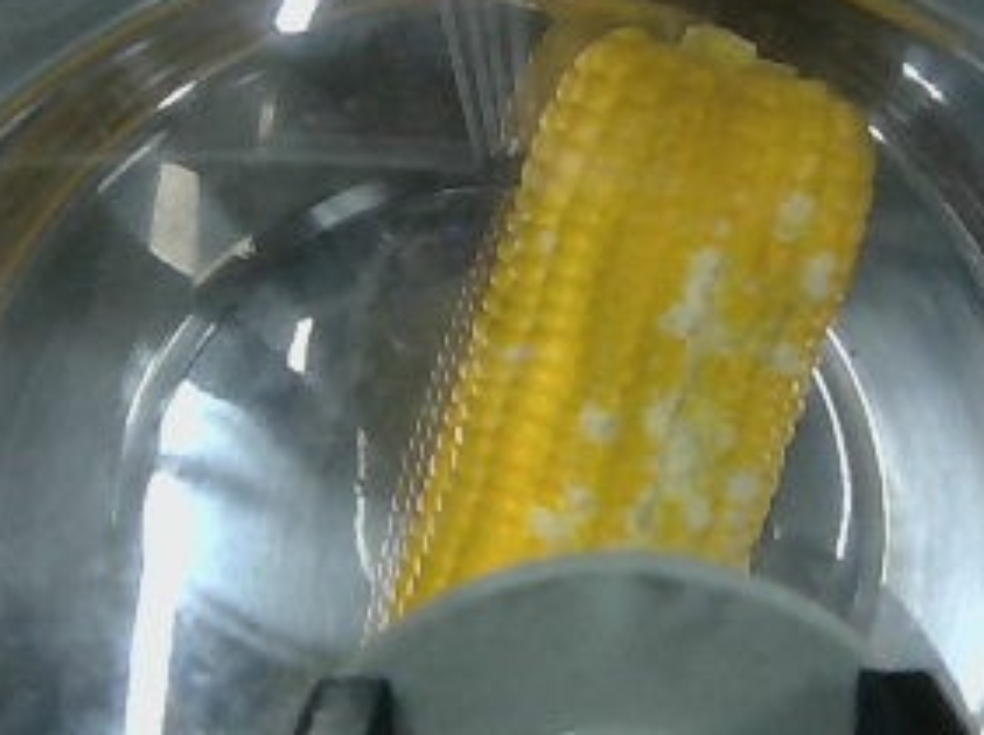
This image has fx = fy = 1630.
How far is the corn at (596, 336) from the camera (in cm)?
24.2
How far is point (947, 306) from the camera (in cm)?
27.0
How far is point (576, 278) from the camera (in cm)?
23.2
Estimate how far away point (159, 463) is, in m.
0.276
